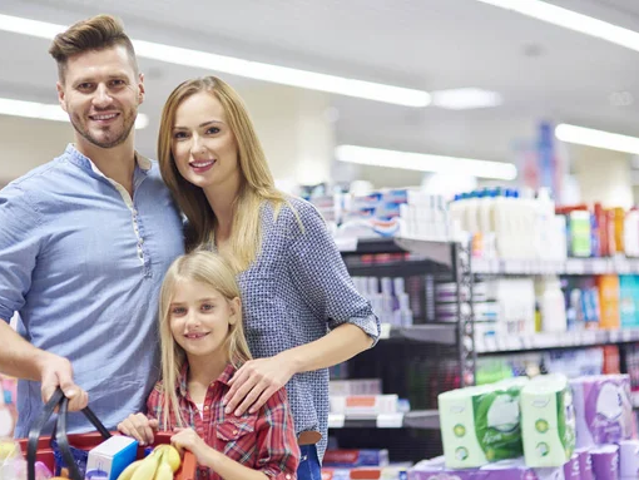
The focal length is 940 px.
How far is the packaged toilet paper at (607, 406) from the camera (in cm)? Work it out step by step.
Opposite edges: (599, 375), (606, 444)
True size: about 27.9 cm
Apparent size = sqrt((606 - 599)^2 + (444 - 375)^2) = 69 px
Distance from the camera = focal length * true size / apparent size = 940 * 27.9 / 69 = 380.1 cm
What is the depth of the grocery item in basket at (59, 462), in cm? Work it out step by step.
Opposite edges: (52, 451), (88, 451)
True size: about 7.1 cm
Apparent size = 88 - 52 = 36 px
Distance from the camera = focal length * true size / apparent size = 940 * 7.1 / 36 = 185.4 cm
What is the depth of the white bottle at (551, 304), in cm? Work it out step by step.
Opposite edges: (550, 276), (555, 332)
True size: about 33.2 cm
Apparent size = sqrt((555 - 550)^2 + (332 - 276)^2) = 56 px
Distance from the camera = focal length * true size / apparent size = 940 * 33.2 / 56 = 557.3 cm
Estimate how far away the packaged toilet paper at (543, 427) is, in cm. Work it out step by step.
Opposite edges: (545, 375), (552, 467)
True size: about 31.4 cm
Apparent size = sqrt((552 - 545)^2 + (467 - 375)^2) = 92 px
Distance from the camera = focal length * true size / apparent size = 940 * 31.4 / 92 = 320.8 cm
